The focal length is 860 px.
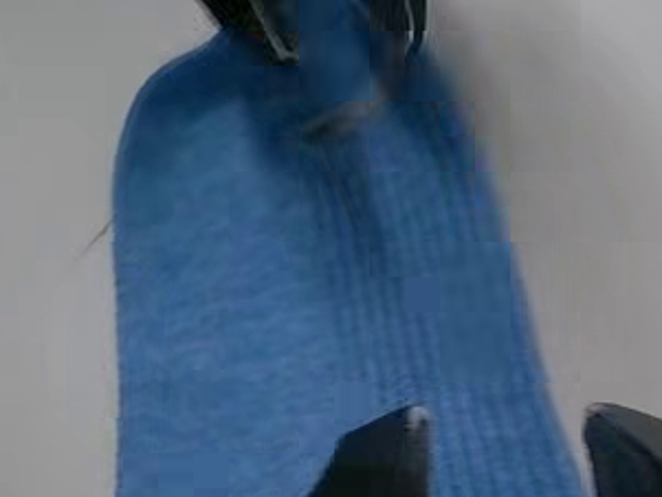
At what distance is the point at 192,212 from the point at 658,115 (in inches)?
4.28

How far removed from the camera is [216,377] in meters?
0.160

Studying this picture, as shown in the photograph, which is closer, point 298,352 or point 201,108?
point 298,352

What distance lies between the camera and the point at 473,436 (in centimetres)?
14.2

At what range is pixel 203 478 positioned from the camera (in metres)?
0.147

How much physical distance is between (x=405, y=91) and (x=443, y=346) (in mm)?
74

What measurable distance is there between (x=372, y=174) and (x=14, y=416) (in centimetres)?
8.7

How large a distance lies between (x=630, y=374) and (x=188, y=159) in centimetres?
11.0

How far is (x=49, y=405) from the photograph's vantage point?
0.170 meters

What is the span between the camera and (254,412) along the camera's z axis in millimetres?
153

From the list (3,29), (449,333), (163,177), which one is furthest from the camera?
(3,29)

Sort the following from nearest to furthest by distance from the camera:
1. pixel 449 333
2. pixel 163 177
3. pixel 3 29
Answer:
1. pixel 449 333
2. pixel 163 177
3. pixel 3 29

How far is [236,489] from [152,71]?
5.13 inches

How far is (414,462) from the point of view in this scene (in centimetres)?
8.1

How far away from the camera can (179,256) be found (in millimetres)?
185

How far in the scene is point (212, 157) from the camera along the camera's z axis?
20.2 centimetres

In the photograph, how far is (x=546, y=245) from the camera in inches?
6.92

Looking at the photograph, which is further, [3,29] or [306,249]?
[3,29]

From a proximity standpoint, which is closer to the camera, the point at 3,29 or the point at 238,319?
the point at 238,319

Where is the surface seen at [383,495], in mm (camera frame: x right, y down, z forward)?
(5, 22, 74)

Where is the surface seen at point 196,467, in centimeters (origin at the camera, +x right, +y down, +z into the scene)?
(-2.3, 3.8, 14.9)

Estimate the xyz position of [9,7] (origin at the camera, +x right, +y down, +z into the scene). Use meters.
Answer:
(-0.093, -0.070, 0.272)

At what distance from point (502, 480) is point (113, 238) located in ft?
0.346
